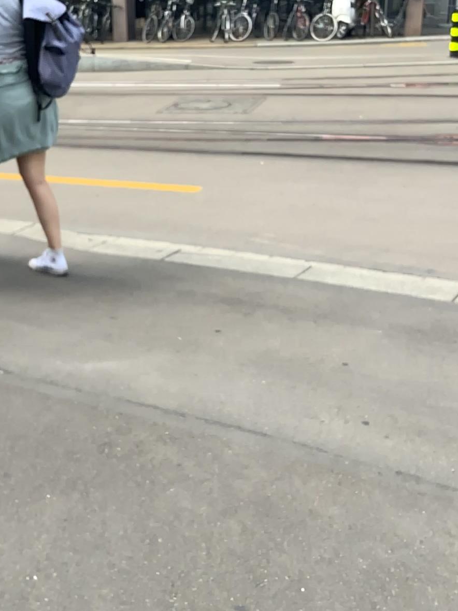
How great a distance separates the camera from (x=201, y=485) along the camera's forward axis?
8.25 feet

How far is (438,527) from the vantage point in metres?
2.31

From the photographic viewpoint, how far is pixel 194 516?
237 cm

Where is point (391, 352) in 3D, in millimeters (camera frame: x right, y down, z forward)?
(652, 189, 3364)

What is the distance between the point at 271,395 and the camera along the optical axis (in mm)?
3027

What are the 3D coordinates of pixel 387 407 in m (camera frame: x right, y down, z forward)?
(0.55, 0.35, 2.94)

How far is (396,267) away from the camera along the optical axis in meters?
4.35

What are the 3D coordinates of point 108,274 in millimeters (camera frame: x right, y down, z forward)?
(-617, -156, 4279)

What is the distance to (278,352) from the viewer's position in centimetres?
337

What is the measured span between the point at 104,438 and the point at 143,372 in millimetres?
491

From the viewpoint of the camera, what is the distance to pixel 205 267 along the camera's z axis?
4.38 metres

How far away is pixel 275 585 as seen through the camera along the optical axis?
2.11m

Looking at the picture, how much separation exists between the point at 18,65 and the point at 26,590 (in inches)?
106

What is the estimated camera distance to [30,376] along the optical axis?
125 inches
